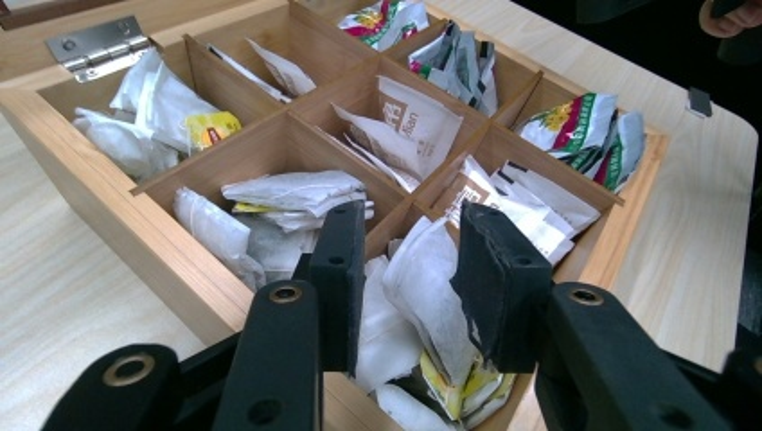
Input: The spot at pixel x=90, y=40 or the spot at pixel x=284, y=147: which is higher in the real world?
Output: The spot at pixel x=90, y=40 is higher.
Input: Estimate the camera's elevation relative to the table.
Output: It's 19.1 cm up.
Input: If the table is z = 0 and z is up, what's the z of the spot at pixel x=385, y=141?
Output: Its height is 6.1 cm.
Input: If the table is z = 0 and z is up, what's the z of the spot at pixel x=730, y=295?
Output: It's 0.0 cm up.
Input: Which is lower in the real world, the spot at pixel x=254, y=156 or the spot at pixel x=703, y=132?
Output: It's the spot at pixel x=703, y=132.
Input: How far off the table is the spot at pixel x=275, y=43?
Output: Its height is 5.5 cm.
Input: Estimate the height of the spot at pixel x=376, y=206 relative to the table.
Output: Its height is 6.5 cm.
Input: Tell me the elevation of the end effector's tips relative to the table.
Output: The drop is 9.8 cm.
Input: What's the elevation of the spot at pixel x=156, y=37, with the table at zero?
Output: Its height is 7.4 cm.
